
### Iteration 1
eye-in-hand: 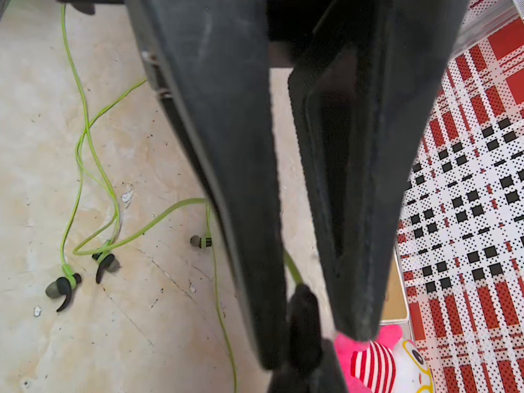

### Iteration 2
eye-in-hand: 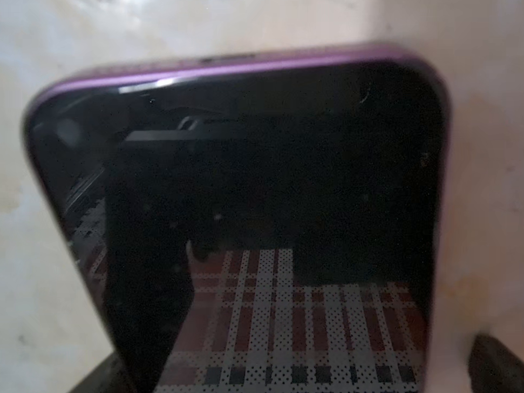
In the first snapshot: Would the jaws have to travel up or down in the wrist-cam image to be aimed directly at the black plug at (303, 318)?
up
